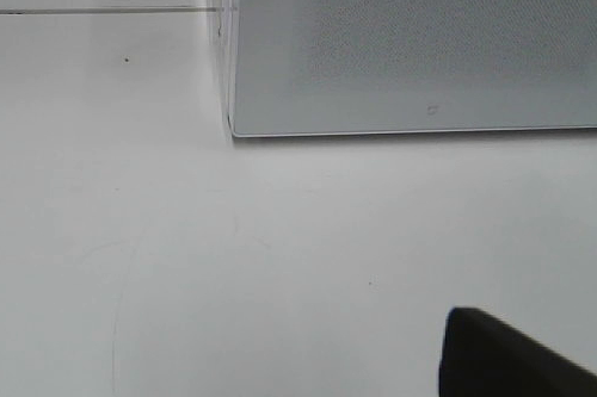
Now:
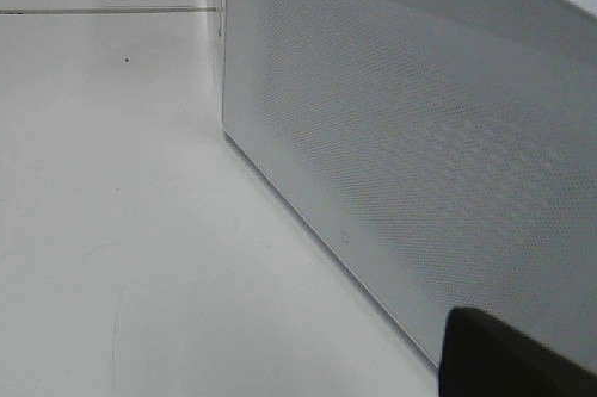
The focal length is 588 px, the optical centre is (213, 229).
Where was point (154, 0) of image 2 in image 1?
[154, 0]
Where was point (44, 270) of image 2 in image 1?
[45, 270]
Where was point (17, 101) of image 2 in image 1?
[17, 102]
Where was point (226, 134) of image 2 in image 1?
[231, 134]
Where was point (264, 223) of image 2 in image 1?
[265, 224]
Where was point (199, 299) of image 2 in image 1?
[201, 300]
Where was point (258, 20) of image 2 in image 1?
[259, 21]
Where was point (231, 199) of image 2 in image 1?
[231, 200]
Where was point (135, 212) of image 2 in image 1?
[136, 213]
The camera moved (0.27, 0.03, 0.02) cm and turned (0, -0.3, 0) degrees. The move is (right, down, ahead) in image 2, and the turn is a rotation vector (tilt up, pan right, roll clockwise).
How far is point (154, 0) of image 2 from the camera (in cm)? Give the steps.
Match in image 1: (154, 0)
Lens distortion: small
Corrected for the turn = (154, 0) rotated by (0, 0.3, 0) degrees = (157, 0)
Disparity in x = 157 − 154 = 3 px, too small to triangulate
Depth by eye ≈ 71.3 cm
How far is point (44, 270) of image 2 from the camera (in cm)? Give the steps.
Match in image 1: (45, 270)
Lens distortion: small
Corrected for the turn = (45, 270) rotated by (0, 0.3, 0) degrees = (48, 270)
Disparity in x = 48 − 44 = 4 px, too small to triangulate
Depth by eye ≈ 44.3 cm
